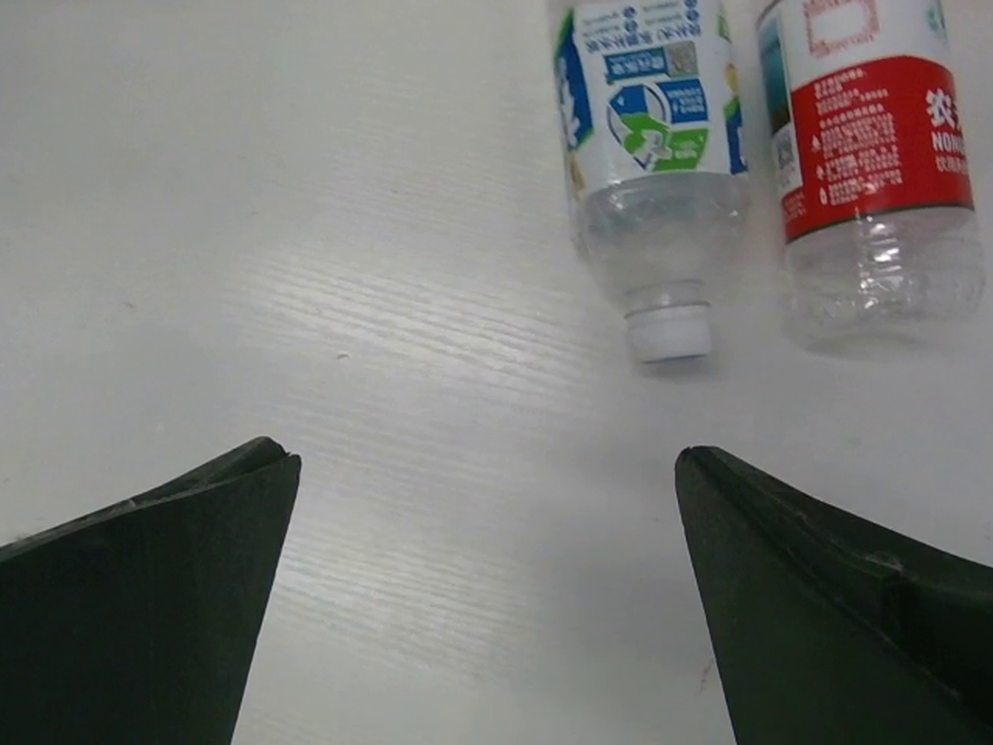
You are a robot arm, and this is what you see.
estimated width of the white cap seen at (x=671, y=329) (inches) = 0.7
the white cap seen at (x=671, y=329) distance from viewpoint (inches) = 9.7
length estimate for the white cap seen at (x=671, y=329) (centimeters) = 2.9
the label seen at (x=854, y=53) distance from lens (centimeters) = 22.8
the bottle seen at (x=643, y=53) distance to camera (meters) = 0.233
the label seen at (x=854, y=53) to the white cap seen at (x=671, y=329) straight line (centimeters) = 11.3
